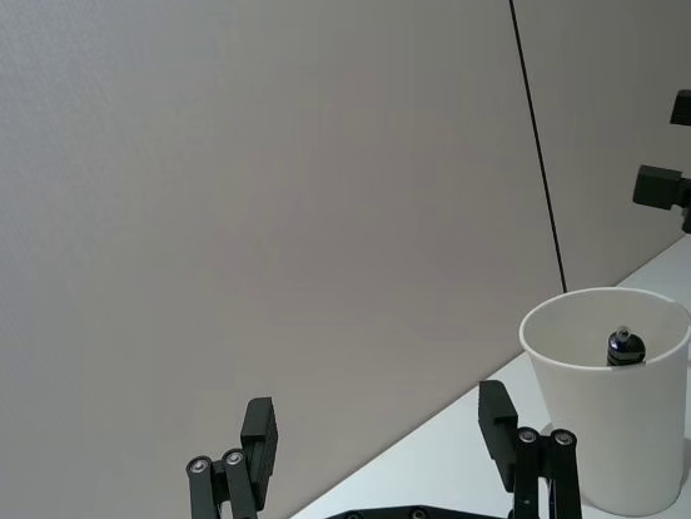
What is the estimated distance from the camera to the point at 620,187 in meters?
0.510

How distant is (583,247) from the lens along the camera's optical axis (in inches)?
19.40

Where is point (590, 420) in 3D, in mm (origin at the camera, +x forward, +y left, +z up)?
(266, -133, -87)

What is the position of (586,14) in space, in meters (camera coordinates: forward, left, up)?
(0.447, -0.227, 0.230)

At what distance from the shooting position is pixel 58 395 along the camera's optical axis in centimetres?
28.3

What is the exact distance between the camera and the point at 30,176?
26.1 centimetres

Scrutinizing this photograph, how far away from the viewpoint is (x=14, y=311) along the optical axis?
0.876 feet

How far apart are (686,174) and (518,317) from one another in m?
0.309

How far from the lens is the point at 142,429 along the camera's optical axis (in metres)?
0.308

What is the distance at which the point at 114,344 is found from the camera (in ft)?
0.963

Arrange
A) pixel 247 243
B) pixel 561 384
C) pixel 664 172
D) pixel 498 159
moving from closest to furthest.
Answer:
1. pixel 664 172
2. pixel 561 384
3. pixel 247 243
4. pixel 498 159

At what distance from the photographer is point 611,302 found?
306 mm

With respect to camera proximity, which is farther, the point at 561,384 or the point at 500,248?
the point at 500,248

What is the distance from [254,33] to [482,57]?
19.4 cm

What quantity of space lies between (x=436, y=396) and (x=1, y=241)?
0.331 m

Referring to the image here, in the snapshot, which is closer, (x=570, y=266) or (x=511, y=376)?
(x=511, y=376)

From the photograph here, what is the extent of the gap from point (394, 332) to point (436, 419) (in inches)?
3.61

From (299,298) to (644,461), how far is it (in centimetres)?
22.7

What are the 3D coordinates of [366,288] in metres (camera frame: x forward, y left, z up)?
(0.373, -0.016, -0.022)

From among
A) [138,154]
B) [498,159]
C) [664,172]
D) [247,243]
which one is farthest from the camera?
[498,159]

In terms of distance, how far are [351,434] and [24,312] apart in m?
0.238

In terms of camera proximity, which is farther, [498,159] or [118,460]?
[498,159]

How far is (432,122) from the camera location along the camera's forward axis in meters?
0.381
